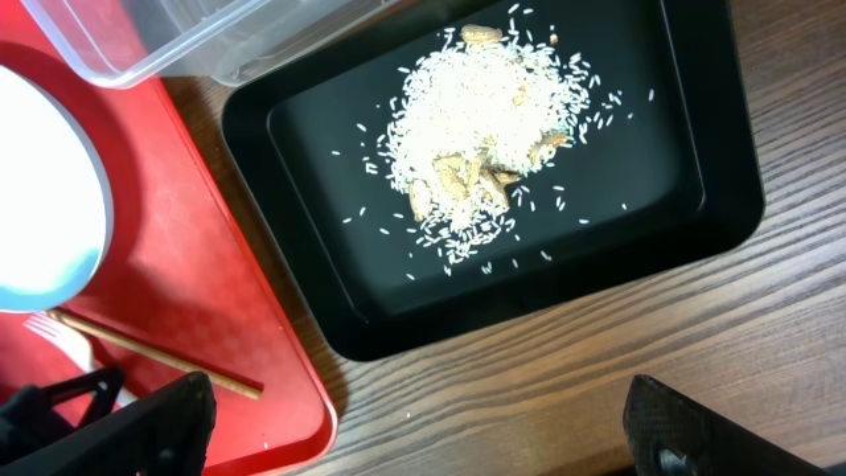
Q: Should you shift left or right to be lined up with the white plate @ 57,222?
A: Left.
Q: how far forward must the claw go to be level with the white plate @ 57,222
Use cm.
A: 21.4 cm.
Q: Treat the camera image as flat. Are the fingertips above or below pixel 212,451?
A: Above.
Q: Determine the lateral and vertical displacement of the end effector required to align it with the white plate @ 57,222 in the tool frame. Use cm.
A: Left 26.7 cm and down 4.9 cm.
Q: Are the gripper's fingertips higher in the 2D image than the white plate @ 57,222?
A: No.
